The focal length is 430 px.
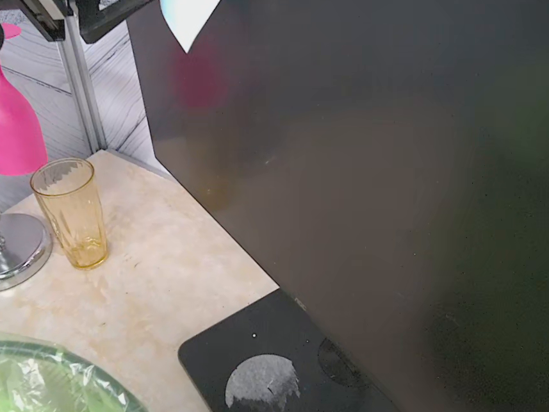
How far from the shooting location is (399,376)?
0.279 m

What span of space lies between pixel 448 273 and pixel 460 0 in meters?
0.114

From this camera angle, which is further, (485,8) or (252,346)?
(252,346)

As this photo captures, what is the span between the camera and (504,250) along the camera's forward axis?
19.3cm

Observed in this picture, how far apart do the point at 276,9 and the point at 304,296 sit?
185 millimetres

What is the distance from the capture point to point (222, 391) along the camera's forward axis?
452 mm

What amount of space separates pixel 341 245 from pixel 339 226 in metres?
0.013

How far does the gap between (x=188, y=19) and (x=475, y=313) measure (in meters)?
0.235

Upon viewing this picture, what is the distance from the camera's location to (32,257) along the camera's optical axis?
1.876 ft

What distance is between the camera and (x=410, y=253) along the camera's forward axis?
0.235 metres

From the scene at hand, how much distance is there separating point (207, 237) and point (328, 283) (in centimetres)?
36.6

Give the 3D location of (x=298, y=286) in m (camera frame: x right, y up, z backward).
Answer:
(0.016, -0.059, -0.330)

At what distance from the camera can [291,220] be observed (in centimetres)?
30.3

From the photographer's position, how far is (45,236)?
59.8 cm

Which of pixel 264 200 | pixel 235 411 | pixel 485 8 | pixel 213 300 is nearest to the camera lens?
pixel 485 8

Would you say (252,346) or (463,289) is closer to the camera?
(463,289)

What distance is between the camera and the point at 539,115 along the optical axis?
0.539 feet

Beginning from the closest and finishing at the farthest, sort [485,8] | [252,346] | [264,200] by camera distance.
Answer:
[485,8] → [264,200] → [252,346]

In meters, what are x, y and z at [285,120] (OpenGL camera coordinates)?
(0.005, 0.047, -0.269)

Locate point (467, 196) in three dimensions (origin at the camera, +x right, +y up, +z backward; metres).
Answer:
(0.081, 0.003, -0.197)

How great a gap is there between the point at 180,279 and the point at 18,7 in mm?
373

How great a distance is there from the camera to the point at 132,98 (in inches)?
27.61

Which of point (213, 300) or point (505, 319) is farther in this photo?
point (213, 300)
